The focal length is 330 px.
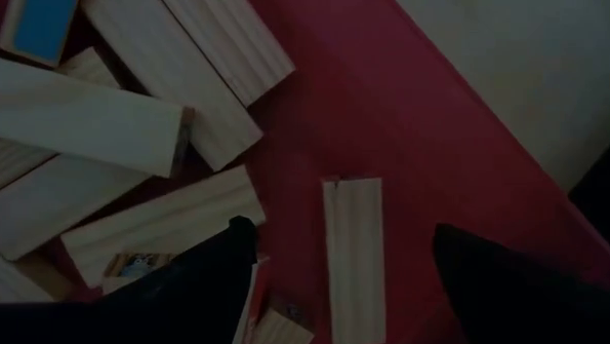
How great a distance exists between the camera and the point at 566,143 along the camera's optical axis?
15.9 cm

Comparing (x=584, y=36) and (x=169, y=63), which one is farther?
(x=584, y=36)

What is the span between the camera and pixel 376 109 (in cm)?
15.0

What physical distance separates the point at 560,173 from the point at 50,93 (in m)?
0.221

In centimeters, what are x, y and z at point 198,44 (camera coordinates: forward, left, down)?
(12.7, 4.0, -4.8)

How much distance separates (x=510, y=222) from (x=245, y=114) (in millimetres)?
139

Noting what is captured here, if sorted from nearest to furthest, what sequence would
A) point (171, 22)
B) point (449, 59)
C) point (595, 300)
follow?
1. point (595, 300)
2. point (171, 22)
3. point (449, 59)

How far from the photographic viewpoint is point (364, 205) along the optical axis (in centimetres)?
14.2

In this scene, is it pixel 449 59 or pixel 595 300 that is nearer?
pixel 595 300

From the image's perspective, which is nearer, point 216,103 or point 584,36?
point 216,103

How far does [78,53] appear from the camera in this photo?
12.9cm

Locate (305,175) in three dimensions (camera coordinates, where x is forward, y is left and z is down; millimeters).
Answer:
(152, 0, 1)

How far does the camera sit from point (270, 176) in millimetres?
151

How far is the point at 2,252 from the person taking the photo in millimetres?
133

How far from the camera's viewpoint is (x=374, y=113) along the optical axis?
150 millimetres

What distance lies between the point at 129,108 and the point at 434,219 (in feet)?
0.457

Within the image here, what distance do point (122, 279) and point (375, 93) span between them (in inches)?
5.00

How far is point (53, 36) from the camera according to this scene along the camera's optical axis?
0.386ft

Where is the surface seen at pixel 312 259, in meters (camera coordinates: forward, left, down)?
(0.158, -0.004, 0.041)

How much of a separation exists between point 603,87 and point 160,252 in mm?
217

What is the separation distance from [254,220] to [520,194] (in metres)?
0.130

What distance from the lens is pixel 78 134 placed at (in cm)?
11.7

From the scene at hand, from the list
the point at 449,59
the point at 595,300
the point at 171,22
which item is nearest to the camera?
the point at 595,300
